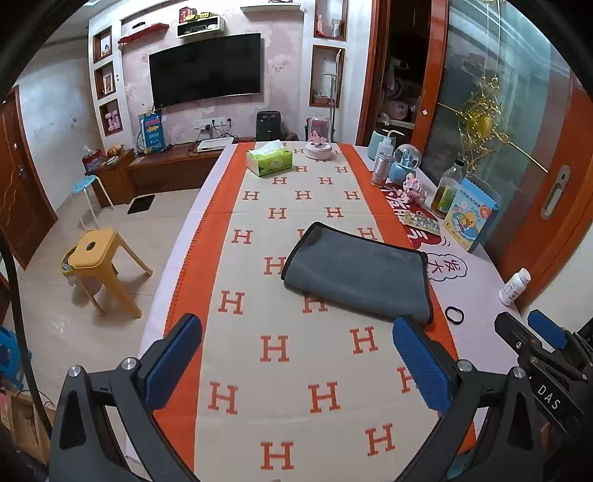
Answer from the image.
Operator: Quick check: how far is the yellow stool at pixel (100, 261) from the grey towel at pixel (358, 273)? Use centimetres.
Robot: 114.3
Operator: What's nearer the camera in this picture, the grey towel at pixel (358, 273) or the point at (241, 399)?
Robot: point at (241, 399)
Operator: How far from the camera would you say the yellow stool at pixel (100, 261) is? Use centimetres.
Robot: 81.5
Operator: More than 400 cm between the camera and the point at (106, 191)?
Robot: No
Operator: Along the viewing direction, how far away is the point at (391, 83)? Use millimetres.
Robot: 1268
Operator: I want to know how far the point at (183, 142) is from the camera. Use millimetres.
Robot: 2015
